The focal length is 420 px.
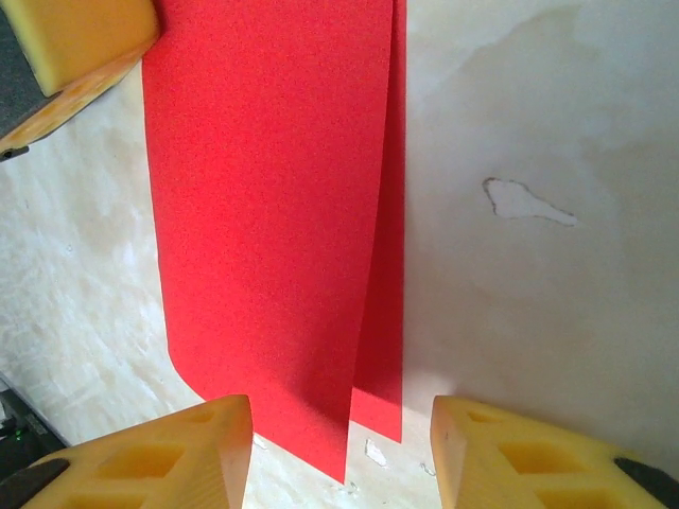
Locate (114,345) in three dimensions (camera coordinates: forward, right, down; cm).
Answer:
(21.8, -11.9, 4.5)

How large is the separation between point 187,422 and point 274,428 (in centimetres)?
6.6

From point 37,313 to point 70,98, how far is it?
0.24 m

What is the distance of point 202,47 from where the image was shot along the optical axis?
0.382ft

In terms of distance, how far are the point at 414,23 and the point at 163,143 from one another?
96 millimetres

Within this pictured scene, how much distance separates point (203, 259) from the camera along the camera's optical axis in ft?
0.47

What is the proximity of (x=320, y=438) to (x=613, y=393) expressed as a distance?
81 mm

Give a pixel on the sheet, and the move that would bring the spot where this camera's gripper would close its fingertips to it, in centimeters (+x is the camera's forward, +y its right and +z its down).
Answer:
[265, 212], offset (2.4, -2.1, -4.8)

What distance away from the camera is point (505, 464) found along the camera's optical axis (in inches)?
2.49

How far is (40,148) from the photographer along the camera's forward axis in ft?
0.70

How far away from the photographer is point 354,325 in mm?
106

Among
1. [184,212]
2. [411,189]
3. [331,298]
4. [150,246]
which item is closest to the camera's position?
[411,189]

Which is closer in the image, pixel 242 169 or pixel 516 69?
pixel 516 69

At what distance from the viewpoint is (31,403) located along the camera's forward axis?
392 mm

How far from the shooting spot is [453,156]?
0.08m

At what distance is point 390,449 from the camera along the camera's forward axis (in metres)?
0.11

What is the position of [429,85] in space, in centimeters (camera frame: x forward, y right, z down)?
(8.0, 1.7, -3.3)

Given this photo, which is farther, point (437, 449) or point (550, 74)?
point (437, 449)
